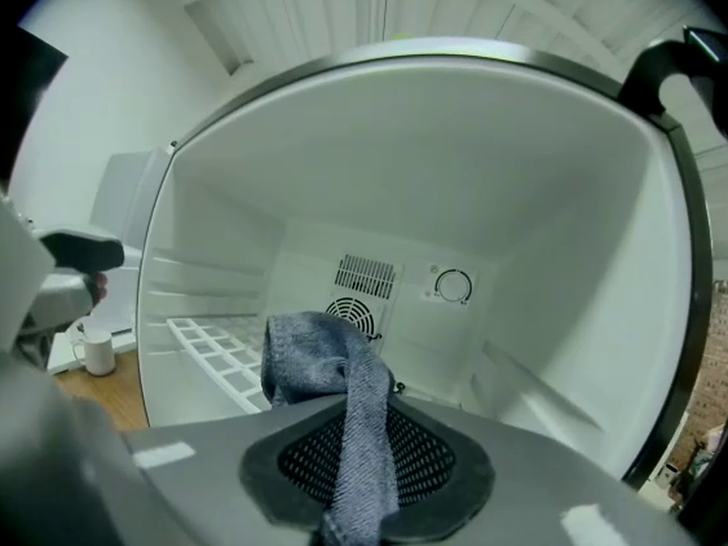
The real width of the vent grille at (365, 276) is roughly 4.8 cm.
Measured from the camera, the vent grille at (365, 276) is 27.6 cm away.
